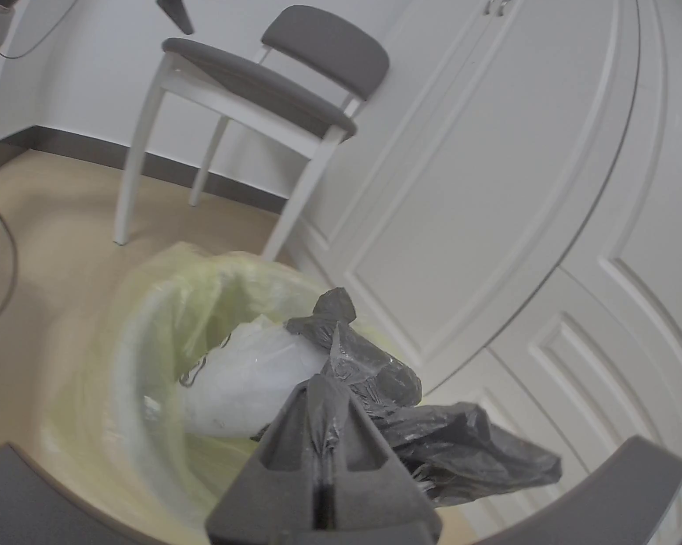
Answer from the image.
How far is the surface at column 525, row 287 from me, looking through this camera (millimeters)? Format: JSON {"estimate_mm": 327}
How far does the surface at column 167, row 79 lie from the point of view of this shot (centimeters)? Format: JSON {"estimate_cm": 24.3}
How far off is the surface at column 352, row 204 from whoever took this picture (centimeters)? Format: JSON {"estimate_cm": 62.3}
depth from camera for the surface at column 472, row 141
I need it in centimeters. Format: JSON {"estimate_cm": 40.4}
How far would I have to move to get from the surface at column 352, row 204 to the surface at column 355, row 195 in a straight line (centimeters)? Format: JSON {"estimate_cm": 2.6}
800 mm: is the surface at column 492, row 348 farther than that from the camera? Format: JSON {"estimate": false}
